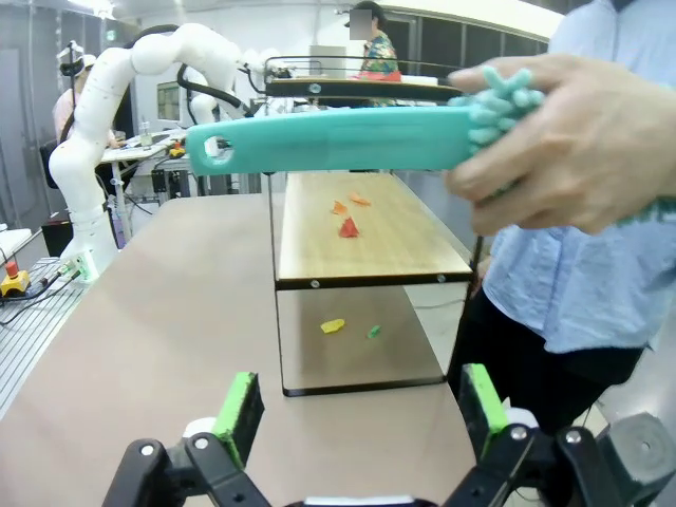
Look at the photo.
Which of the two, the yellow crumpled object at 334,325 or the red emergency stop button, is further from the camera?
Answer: the red emergency stop button
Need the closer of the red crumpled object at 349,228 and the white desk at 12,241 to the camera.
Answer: the red crumpled object
